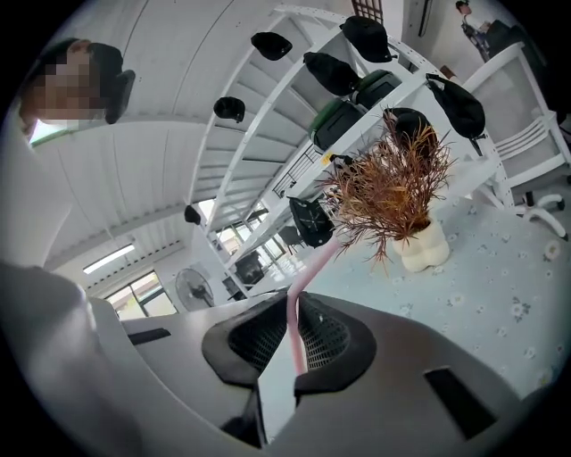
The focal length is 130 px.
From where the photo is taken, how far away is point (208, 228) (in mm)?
1246

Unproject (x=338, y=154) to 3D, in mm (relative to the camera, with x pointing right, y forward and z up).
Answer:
(184, 461, 274)

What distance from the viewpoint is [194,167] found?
6.596ft

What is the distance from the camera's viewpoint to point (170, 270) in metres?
3.038

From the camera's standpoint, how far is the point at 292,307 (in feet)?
0.323

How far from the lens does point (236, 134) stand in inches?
40.03

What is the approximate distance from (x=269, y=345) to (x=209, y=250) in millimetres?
4802

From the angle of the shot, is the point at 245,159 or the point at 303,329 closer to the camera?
the point at 303,329

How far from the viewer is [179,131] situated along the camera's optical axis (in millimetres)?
1304

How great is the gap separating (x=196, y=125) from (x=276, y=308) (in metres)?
2.142

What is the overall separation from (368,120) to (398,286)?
0.524 meters

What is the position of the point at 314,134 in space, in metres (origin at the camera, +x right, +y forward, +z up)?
(0.124, 0.600, 0.470)

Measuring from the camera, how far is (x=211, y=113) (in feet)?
4.490

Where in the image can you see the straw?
(295,333)

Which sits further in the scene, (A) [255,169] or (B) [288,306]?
(A) [255,169]

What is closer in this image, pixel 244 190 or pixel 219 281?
pixel 244 190

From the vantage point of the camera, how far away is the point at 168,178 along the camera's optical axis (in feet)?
5.779

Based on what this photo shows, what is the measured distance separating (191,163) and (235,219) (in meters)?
1.456

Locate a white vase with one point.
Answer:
[422,246]
